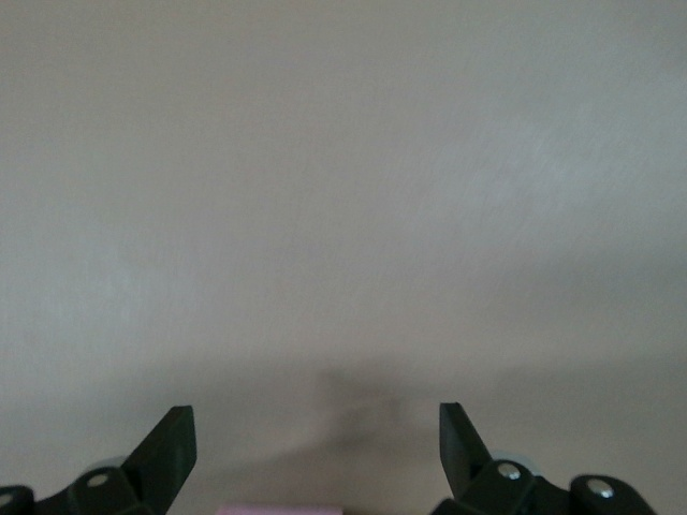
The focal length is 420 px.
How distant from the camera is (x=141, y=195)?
22.9cm

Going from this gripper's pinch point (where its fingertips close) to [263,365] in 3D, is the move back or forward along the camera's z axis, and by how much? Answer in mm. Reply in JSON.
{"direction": "forward", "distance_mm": 55}

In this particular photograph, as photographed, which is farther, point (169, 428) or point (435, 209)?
point (435, 209)

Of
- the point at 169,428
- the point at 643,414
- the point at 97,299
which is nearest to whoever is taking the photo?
the point at 169,428

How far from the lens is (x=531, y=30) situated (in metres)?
0.221

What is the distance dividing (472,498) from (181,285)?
181mm

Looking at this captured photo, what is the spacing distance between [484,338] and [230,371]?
13.4cm

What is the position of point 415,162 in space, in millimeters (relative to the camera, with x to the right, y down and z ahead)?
(37, -51, 221)

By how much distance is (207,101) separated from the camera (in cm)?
23.0

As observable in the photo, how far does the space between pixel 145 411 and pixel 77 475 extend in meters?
0.050

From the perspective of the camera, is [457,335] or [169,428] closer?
[169,428]

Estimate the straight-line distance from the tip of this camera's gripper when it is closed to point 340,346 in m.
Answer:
0.055

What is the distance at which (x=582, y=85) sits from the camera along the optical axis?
21.8 centimetres

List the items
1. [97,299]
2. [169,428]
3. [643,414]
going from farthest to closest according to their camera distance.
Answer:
[97,299]
[643,414]
[169,428]

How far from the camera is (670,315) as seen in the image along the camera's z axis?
20.8 cm

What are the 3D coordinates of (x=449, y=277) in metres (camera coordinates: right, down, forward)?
(0.053, 0.009, 0.216)

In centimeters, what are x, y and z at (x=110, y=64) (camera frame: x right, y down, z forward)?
(-13.5, -11.1, 23.6)

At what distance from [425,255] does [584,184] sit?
0.297ft

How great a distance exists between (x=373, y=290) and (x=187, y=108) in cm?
14.4

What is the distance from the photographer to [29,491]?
9.9cm

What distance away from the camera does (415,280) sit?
0.711 ft

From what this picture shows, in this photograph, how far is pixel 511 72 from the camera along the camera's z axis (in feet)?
0.724

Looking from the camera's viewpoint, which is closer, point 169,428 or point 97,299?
point 169,428

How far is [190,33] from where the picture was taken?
0.234 metres

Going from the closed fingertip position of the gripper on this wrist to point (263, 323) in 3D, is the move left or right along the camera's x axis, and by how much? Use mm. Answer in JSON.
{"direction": "left", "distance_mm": 33}

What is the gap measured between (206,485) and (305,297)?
4.37 inches

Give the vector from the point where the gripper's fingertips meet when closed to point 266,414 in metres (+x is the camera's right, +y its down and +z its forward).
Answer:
(-0.031, 0.021, 0.052)
